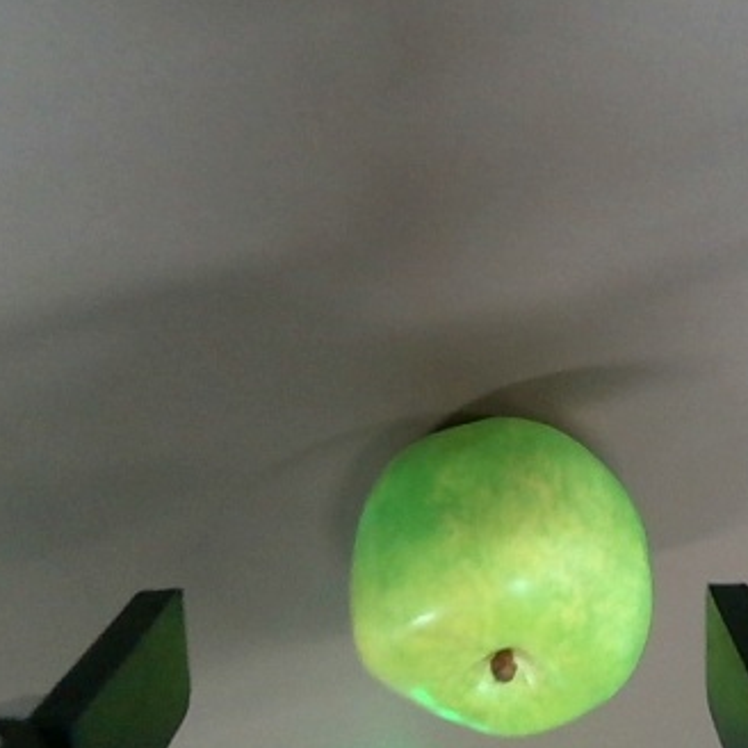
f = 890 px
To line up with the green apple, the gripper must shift right.
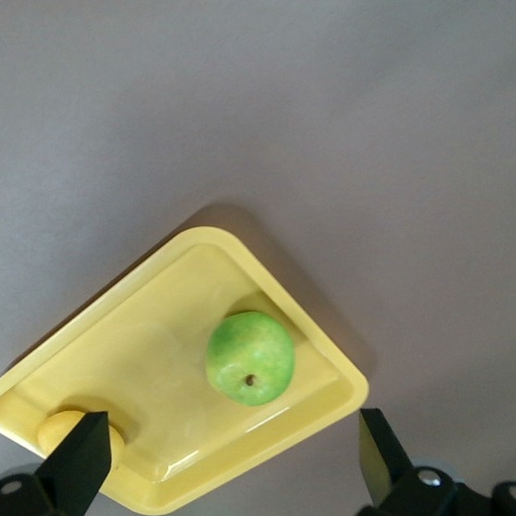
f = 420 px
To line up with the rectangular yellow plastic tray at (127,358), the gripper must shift left.
